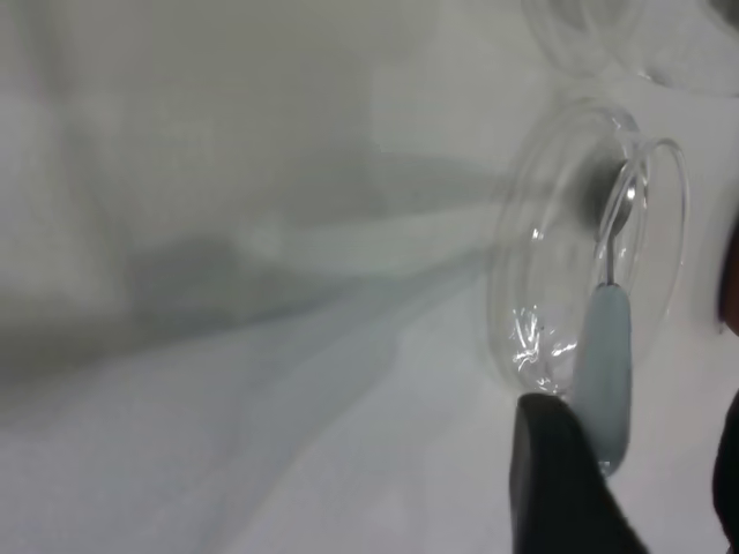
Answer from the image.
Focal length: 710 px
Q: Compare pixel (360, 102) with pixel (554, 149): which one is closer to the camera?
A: Pixel (360, 102)
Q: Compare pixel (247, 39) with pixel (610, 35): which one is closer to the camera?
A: Pixel (247, 39)
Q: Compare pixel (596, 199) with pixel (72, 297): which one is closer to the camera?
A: Pixel (72, 297)
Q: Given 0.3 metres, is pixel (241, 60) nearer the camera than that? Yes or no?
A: Yes
